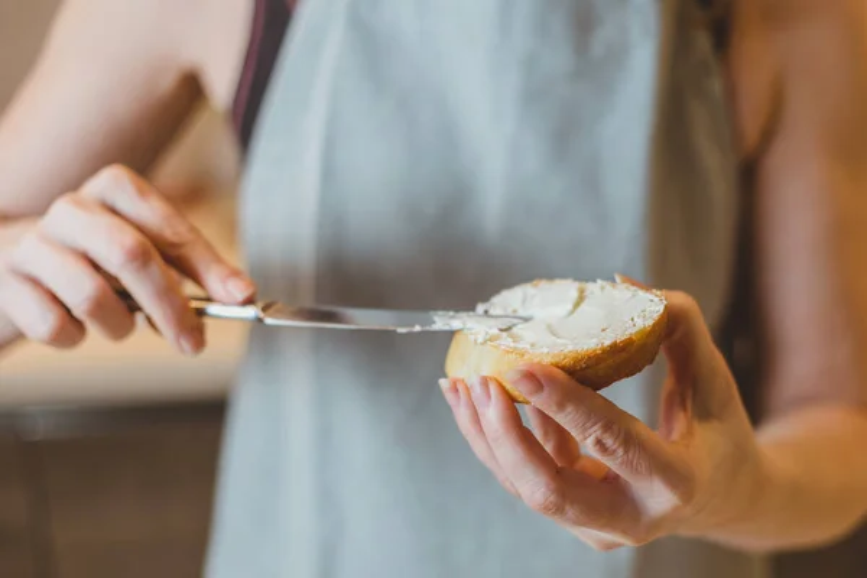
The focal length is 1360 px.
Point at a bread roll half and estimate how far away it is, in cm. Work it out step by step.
Pixel: (564, 334)
Opposite edges: (448, 351), (665, 320)
Size in pixels = √((665 - 448)² + (351 - 320)²) = 219 px
Physical size ≈ 9.0 cm
Distance = focal length · physical size / size in pixels = 1360 · 9.0 / 219 = 55.9 cm
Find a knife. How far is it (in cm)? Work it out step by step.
Pixel: (347, 315)
Opposite edges: (119, 295), (526, 321)
Size in pixels = √((526 - 119)² + (321 - 295)²) = 408 px
Physical size ≈ 17.6 cm
Distance = focal length · physical size / size in pixels = 1360 · 17.6 / 408 = 58.7 cm
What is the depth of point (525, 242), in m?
0.690
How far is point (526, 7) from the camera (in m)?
0.660
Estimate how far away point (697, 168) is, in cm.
72.7
